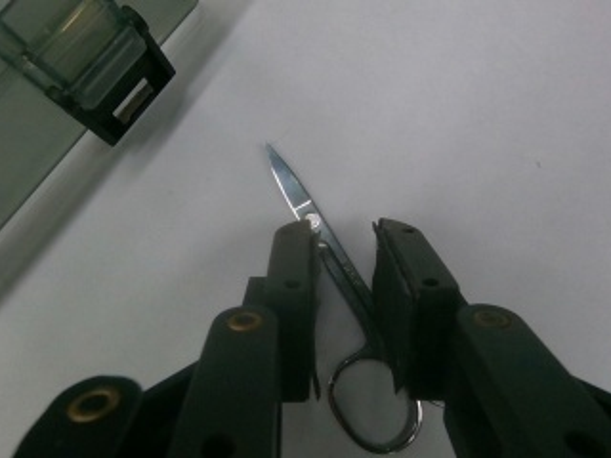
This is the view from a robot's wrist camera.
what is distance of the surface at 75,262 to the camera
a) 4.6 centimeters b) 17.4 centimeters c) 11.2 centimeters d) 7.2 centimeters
c
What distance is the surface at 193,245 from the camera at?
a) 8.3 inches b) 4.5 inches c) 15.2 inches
b
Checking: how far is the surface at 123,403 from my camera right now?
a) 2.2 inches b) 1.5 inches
a
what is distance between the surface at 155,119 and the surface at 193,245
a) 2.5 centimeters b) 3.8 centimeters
b
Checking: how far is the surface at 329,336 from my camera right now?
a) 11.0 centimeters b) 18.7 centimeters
a
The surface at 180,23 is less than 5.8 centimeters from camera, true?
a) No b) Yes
a
